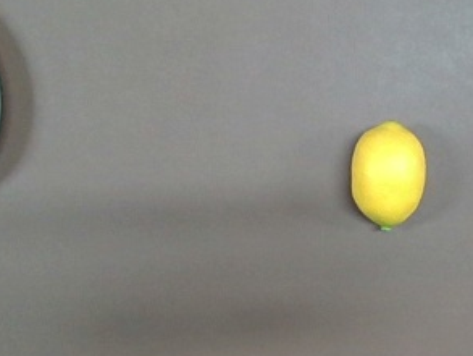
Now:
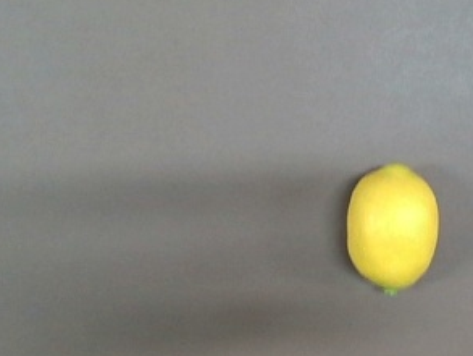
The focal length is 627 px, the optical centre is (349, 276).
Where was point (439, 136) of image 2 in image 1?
[427, 101]
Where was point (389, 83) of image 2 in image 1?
[386, 57]
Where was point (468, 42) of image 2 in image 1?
[451, 24]
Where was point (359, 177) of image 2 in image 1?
[361, 133]
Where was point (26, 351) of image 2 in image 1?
[79, 283]
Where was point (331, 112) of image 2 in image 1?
[339, 80]
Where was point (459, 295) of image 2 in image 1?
[443, 234]
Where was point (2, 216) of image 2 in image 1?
[64, 166]
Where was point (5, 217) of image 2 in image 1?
[66, 167]
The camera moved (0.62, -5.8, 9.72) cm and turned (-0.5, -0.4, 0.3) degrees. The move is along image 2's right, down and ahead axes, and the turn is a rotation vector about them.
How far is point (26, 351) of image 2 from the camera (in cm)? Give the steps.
Match in image 1: (79, 283)
Lens distortion: small
With the camera's turn undone = (79, 283) rotated by (0.5, 0.4, -0.3) degrees = (84, 279)
Parallax in y = 279 - 351 = -72 px
Pixels from centre = 279 - 276 = 3 px
Depth = (focal length * move down - pixels from centre * move ahead) / parallax = (627 * (-5.8) - 3 * 9.72) / (-72) = (-3636.6 - 29.16) / (-72) = -3665.76 / (-72) = 50.9 cm
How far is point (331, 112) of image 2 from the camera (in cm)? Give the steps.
Match in image 1: (339, 80)
Lens distortion: small
With the camera's turn undone = (339, 80) rotated by (0.5, 0.4, -0.3) degrees = (342, 74)
Parallax in y = 74 - 112 = -38 px
Pixels from centre = 74 - 276 = -202 px
Depth = (focal length * move down - pixels from centre * move ahead) / parallax = (627 * (-5.8) - (-202) * 9.72) / (-38) = (-3636.6 - (-1963.44)) / (-38) = -1673.16 / (-38) = 44.0 cm
